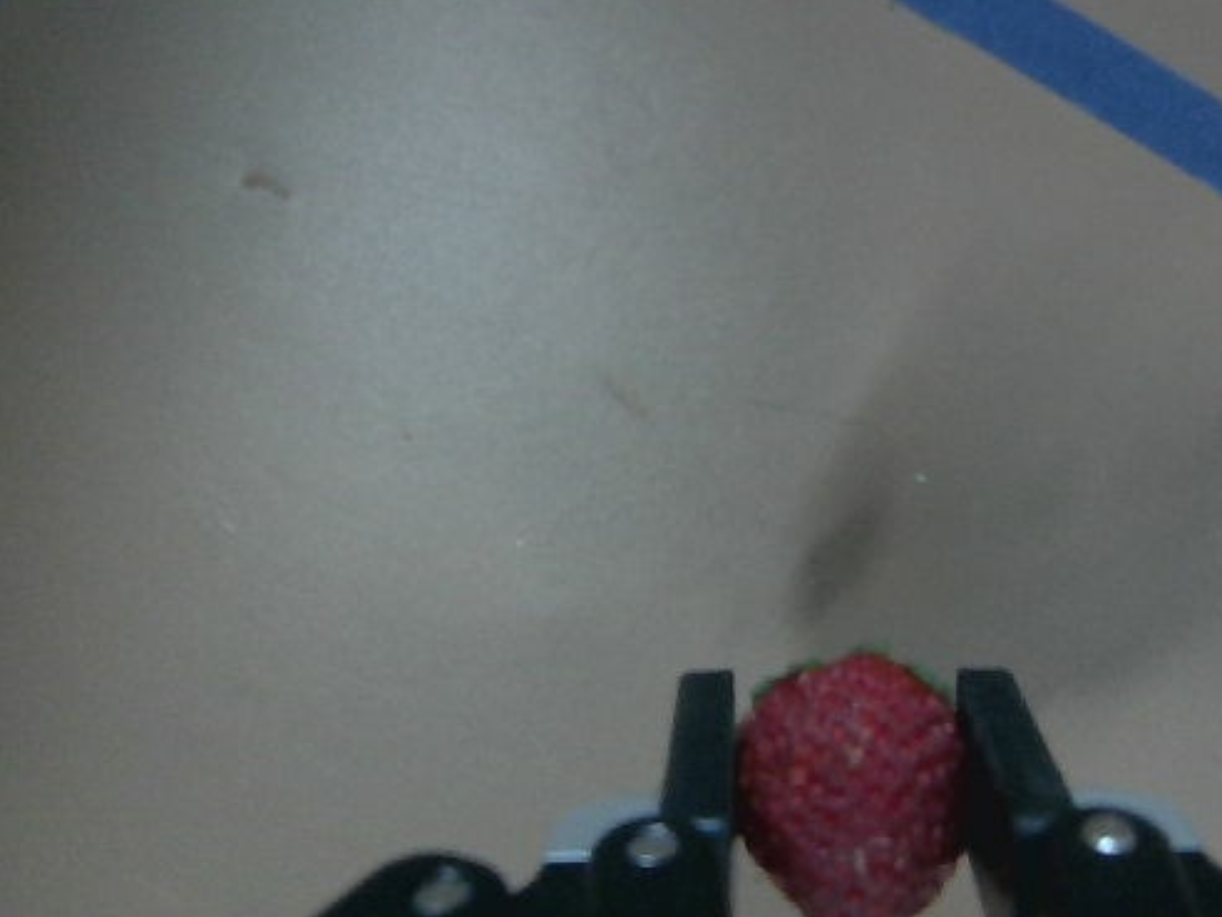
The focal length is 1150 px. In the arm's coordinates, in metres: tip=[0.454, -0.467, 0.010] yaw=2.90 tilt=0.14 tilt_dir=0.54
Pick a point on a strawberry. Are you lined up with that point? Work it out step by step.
Strawberry: at (853, 796)
Spot straight below the gripper: (846, 744)
Gap right in the picture: about 0.002 m
Gap up in the picture: about 0.009 m, ignoring height (the point only appears below the landing spot because of the viewpoint)
Picture right, in the arm's axes = (cos(yaw), sin(yaw)) = (cos(2.90), sin(2.90)) = (-0.971, 0.239)
Picture up, in the arm's axes = (-sin(yaw), cos(yaw)) = (-0.239, -0.971)
Move = gap right * picture right + gap up * picture up = 0.002 * (-0.971, 0.239) + 0.009 * (-0.239, -0.971) = (-0.004, -0.008) m
Target = tip + move = (0.454, -0.467) + (-0.004, -0.008) = (0.450, -0.475) m
Distance to move = sqrt((-0.004)^2 + (-0.008)^2) = 0.009 m
Lined up (within 0.02 m)? 0.009 < 0.02, so yes
